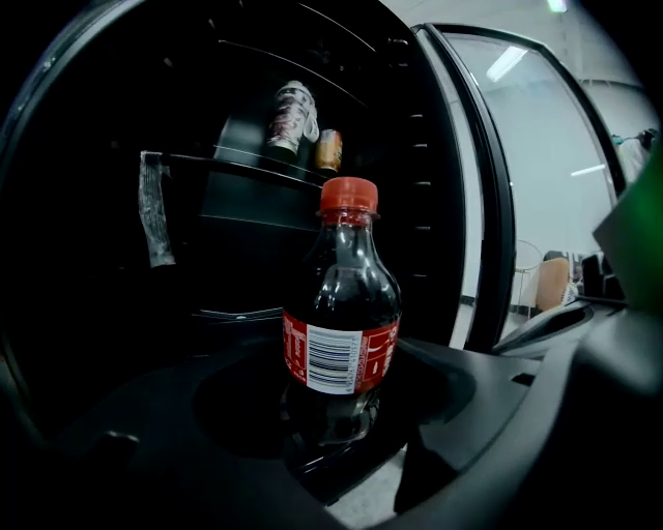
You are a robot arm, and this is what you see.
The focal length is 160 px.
is the camera less than 12 centimetres away from the cola bottle located at 341,310
yes
What depth would a depth sensor at the camera report for the surface at 250,127?
24.7 centimetres
What's the camera's distance to the surface at 238,172?
25.4 centimetres
Estimate the distance that separates the surface at 270,218 and the cola bottle located at 341,310.
31.1 centimetres
